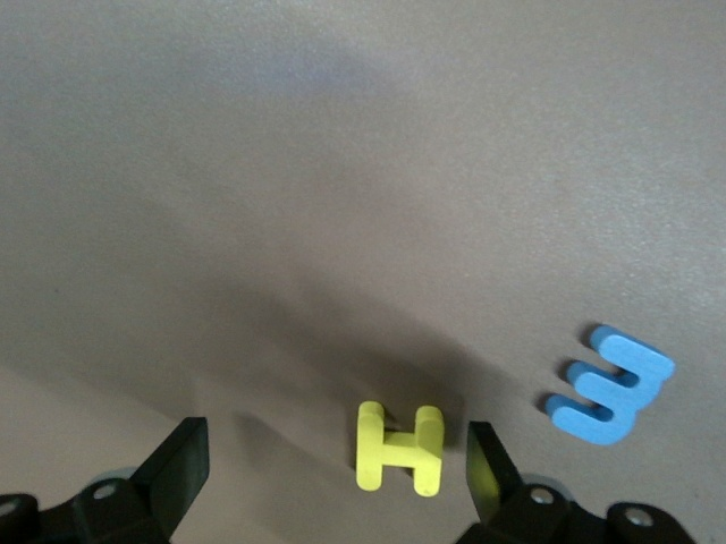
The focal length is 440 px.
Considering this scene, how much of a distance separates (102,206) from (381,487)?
13.9 centimetres

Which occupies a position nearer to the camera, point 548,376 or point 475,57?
point 475,57

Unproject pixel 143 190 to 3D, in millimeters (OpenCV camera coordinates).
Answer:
(-72, -28, 141)

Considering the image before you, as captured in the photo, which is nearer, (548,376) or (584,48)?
(584,48)

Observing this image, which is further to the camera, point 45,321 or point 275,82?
point 45,321

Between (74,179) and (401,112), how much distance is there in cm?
10.8

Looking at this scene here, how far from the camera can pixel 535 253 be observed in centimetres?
13.4

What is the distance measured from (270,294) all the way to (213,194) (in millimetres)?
37

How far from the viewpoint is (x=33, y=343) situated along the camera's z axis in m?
0.161

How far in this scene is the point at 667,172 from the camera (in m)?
0.124

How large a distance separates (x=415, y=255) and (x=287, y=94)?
2.42 inches

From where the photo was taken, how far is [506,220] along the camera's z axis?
0.434 ft

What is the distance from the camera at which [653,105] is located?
120 millimetres

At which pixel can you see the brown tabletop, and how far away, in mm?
(340,170), 133 mm

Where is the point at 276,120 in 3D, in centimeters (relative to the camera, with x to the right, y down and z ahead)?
(-2.7, -4.7, 13.1)

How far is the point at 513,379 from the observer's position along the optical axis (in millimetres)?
146

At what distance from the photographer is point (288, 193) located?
0.137m

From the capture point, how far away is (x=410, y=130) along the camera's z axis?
128 mm
